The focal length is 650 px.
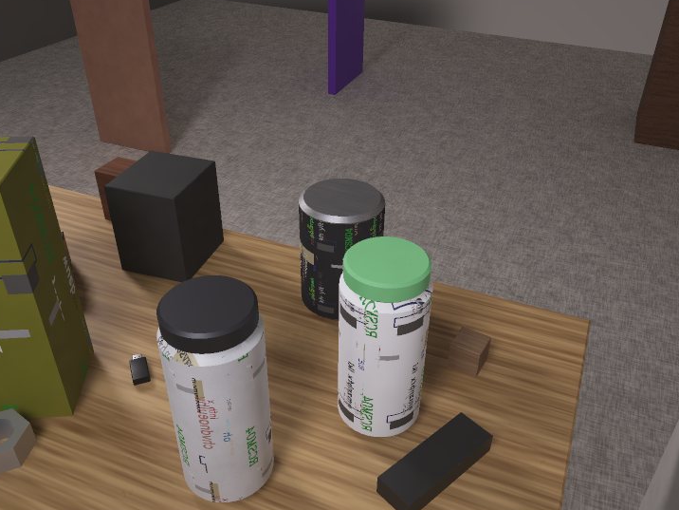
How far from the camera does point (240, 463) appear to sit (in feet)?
1.346

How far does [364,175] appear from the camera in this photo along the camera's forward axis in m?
2.863

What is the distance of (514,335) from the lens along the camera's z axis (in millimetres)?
574

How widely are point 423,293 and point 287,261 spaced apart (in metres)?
0.269

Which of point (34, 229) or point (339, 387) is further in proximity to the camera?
point (339, 387)

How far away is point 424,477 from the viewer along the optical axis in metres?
0.432

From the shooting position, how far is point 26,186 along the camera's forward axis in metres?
0.424

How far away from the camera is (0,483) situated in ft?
1.462

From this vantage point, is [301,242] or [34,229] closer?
[34,229]

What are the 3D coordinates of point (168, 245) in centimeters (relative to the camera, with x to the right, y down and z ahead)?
(-16.0, -0.9, 61.1)

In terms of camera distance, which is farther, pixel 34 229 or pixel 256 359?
pixel 34 229

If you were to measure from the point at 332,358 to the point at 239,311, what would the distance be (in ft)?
0.648

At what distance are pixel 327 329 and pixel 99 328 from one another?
20.2cm

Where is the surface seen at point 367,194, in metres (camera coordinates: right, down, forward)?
(0.024, -0.052, 0.557)

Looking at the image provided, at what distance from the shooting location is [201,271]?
64.9 cm

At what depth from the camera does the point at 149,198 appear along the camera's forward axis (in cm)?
58.6

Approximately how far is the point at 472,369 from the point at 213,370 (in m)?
0.246
